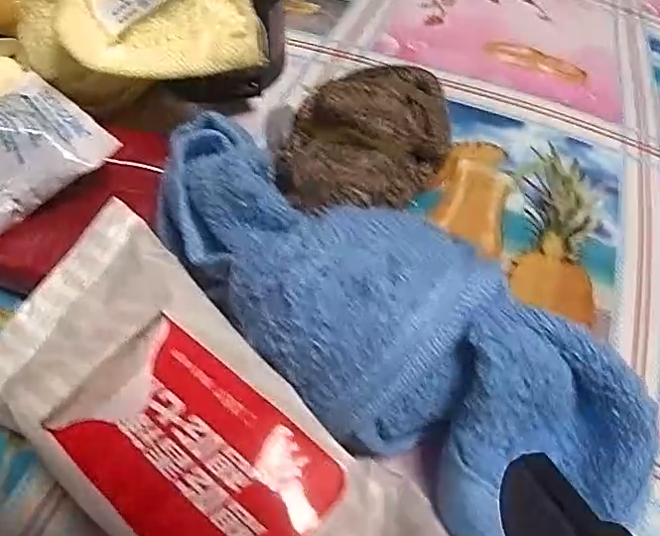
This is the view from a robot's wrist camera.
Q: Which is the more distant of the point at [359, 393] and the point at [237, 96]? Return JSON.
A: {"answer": "point at [237, 96]"}
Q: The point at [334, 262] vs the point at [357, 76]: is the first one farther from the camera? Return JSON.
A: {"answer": false}
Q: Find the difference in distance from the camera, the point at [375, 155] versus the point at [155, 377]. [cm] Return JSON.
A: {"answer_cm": 5.3}
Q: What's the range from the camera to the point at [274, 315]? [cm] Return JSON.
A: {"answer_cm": 13.3}
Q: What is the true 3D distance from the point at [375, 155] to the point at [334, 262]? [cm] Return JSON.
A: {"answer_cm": 5.4}
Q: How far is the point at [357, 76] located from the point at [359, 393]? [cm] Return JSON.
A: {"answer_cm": 10.7}
